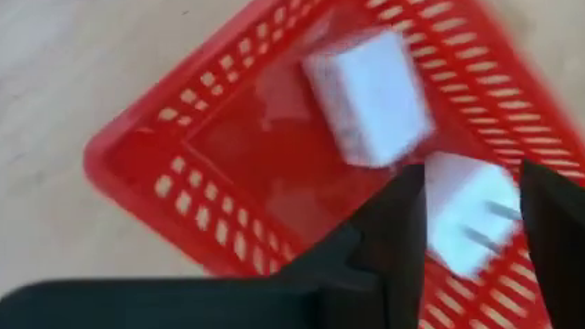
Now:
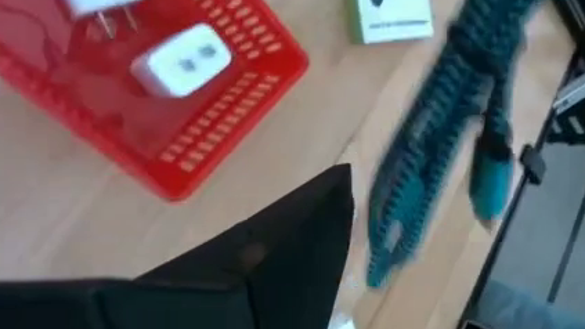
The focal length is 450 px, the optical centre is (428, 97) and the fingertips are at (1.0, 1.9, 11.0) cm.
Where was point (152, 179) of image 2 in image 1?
out of view
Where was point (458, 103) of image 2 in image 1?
out of view
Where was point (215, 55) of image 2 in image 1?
[501, 214]
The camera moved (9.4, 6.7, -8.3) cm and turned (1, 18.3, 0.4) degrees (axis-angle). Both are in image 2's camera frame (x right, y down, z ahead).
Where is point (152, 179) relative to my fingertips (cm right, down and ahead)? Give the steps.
Same point in image 1: out of view, so can't triangulate
Depth by eye ≈ 21.8 cm
Right of the camera = (x − centre x) × depth / focal length = (152 − 428) × 21.8 / 450 = -13.4 cm
Down from the camera = (y − centre y) × depth / focal length = (179 − 97) × 21.8 / 450 = 4.0 cm
From the fingertips = (right, down, depth) − fingertips = (-13.4, 4.0, 21.8) − (1.0, 1.9, 11.0) = (-14.4, 2.1, 10.8) cm
Is that point where the fingertips would close? no
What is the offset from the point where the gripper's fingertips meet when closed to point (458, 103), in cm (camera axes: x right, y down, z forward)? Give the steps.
Same point in image 1: out of view, so can't triangulate
Depth by eye ≈ 11.4 cm
Right of the camera = (x − centre x) × depth / focal length = (458 − 428) × 11.4 / 450 = 0.8 cm
Down from the camera = (y − centre y) × depth / focal length = (103 − 97) × 11.4 / 450 = 0.2 cm
From the fingertips = (right, down, depth) − fingertips = (0.8, 0.2, 11.4) − (1.0, 1.9, 11.0) = (-0.2, -1.7, 0.4) cm
Is that point where the fingertips would close? maybe
